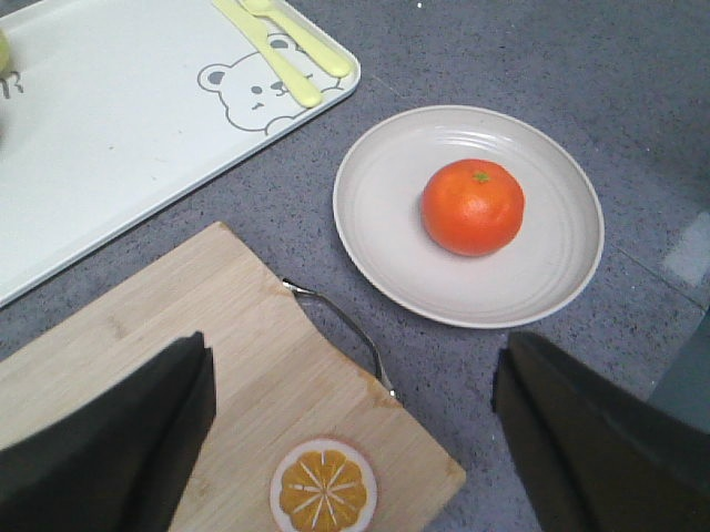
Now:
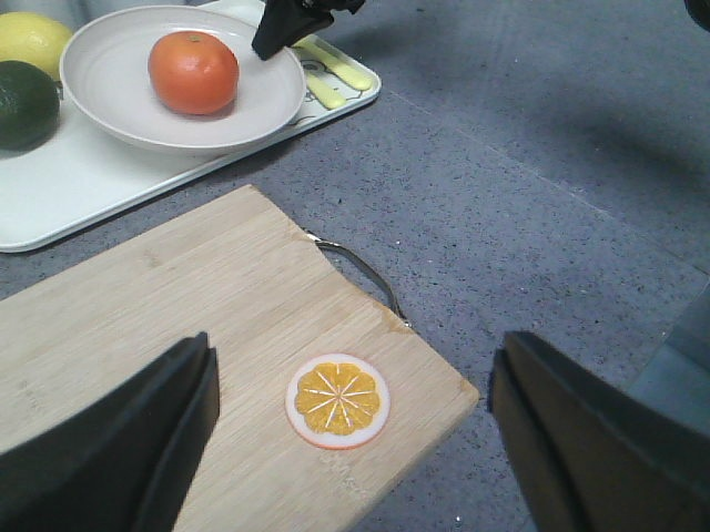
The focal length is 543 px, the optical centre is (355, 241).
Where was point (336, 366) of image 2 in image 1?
[321, 455]
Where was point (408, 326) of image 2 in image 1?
[395, 395]
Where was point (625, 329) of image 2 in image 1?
[615, 380]
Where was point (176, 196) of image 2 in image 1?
[139, 232]
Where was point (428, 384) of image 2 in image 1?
[415, 468]
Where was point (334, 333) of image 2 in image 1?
[317, 411]
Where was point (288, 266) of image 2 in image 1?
[266, 328]
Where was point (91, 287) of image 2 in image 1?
[56, 367]
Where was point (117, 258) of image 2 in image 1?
[80, 328]
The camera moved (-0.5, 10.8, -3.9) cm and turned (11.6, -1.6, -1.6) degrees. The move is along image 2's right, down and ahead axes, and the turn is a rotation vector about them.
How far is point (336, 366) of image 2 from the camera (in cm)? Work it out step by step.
Match in image 1: (321, 455)
Lens distortion: small
Without the rotation = (321, 455) rotated by (-11.6, 1.6, 1.6) degrees = (325, 594)
Disparity in y = 594 - 366 = 228 px
Pixels from centre = 594 - 241 = 353 px
Depth = (focal length × move down - pixels from centre × move ahead) / disparity = (543 × 10.8 - 353 × (-3.9)) / 228 = (5864.4 - (-1376.7)) / 228 = 7241.1 / 228 = 31.8 cm
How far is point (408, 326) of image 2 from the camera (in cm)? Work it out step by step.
Match in image 1: (395, 395)
Lens distortion: small
Without the rotation = (395, 395) rotated by (-11.6, 1.6, 1.6) degrees = (408, 525)
Disparity in y = 525 - 326 = 199 px
Pixels from centre = 525 - 241 = 284 px
Depth = (focal length × move down - pixels from centre × move ahead) / disparity = (543 × 10.8 - 284 × (-3.9)) / 199 = (5864.4 - (-1107.6)) / 199 = 6972 / 199 = 35.0 cm
